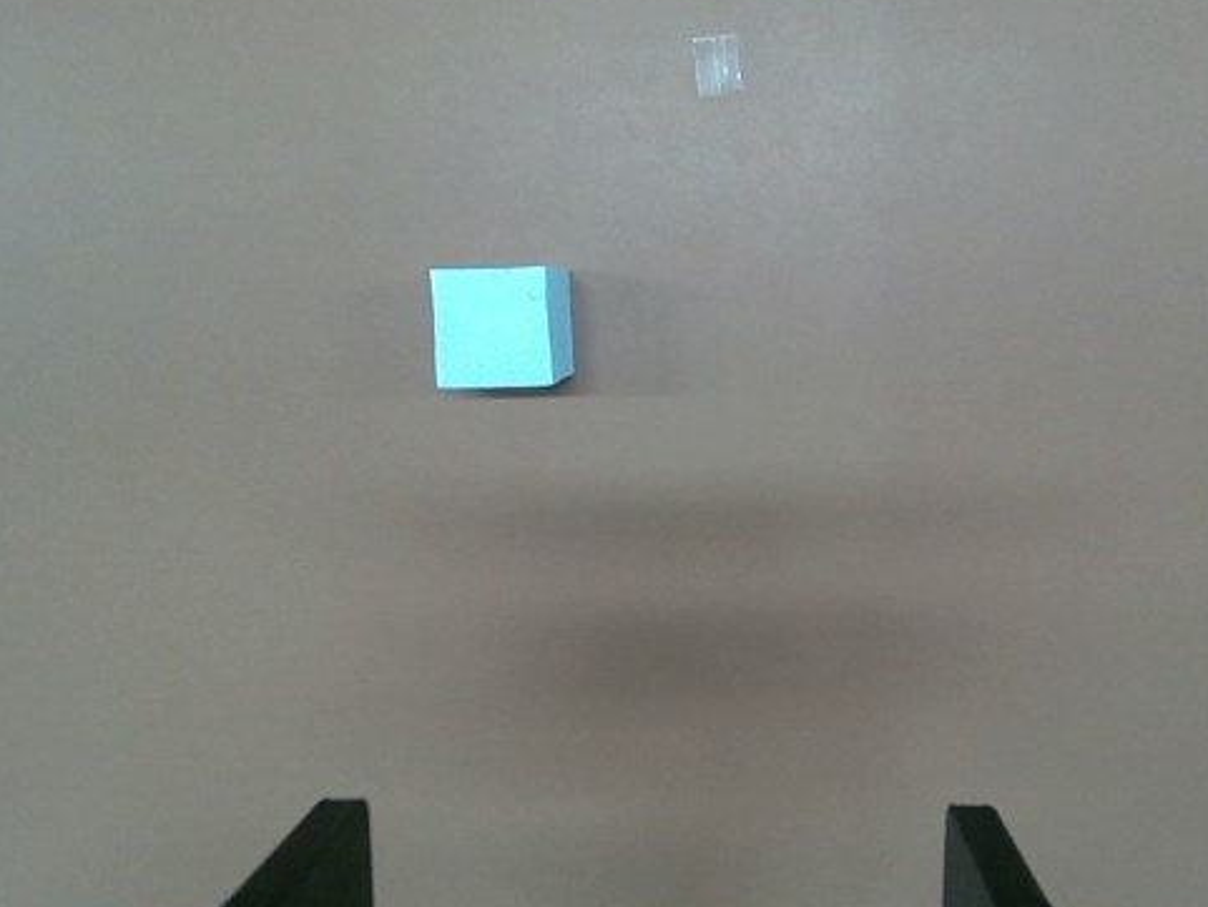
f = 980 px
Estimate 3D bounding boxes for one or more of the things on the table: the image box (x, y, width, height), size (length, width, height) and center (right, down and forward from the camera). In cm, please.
- light blue cube: [429, 266, 146, 123]; [6.8, 5.8, 5.4]; [-4.7, -6.8, 52.5] cm

